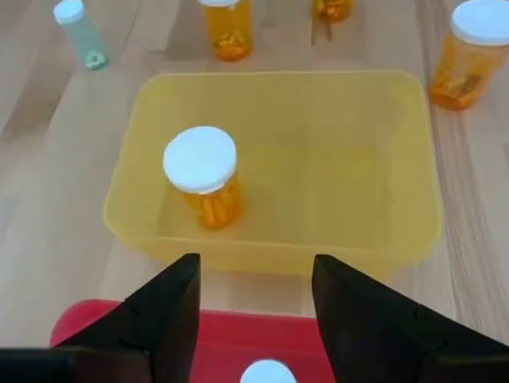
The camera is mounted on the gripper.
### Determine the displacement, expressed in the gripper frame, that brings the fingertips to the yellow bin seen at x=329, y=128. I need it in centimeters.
That's 7.2 cm to the right, 1.2 cm up and 20.5 cm forward.

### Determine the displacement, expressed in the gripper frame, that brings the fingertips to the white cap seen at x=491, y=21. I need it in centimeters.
That's 16.7 cm to the right, 8.5 cm up and 18.7 cm forward.

